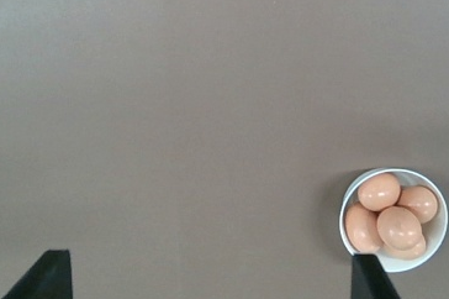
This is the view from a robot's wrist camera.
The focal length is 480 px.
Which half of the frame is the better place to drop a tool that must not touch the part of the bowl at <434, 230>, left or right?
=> Left
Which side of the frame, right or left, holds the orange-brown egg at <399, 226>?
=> Right
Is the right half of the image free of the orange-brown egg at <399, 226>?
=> No
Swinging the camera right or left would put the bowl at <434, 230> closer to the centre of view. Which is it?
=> Right
